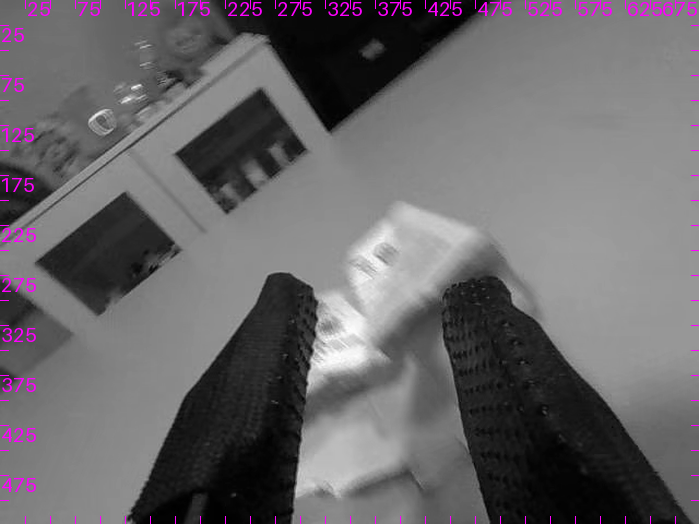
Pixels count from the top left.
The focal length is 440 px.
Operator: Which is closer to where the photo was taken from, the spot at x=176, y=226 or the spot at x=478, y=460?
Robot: The spot at x=478, y=460
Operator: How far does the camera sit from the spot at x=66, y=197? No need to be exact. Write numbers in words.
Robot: Eighty-seven centimetres
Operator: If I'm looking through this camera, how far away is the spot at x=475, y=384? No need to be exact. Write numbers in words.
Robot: Eight centimetres
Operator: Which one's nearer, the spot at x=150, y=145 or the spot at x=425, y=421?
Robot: The spot at x=425, y=421
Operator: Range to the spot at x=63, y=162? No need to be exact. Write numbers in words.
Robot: One hundred four centimetres
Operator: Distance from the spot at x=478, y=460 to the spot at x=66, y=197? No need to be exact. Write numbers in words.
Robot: Ninety-nine centimetres
